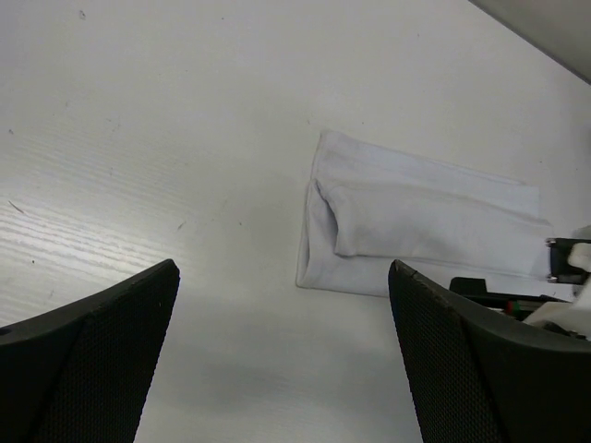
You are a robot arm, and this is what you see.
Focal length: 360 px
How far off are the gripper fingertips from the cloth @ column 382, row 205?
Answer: about 9.8 inches
